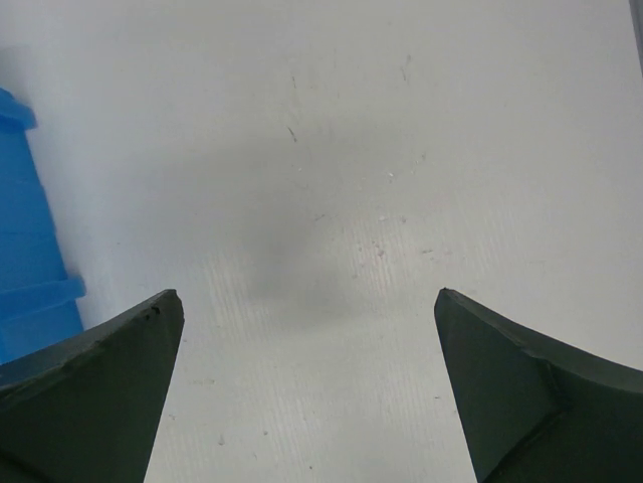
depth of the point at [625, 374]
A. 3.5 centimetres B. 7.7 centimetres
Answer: B.
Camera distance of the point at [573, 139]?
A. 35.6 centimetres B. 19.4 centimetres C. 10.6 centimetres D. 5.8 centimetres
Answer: A.
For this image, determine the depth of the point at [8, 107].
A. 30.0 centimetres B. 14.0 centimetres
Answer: A.
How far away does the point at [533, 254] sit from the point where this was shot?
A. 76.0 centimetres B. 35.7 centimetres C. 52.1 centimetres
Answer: B.
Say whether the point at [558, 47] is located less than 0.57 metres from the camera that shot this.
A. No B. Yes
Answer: B.
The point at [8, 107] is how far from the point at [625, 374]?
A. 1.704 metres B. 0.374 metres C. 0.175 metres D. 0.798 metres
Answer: B.
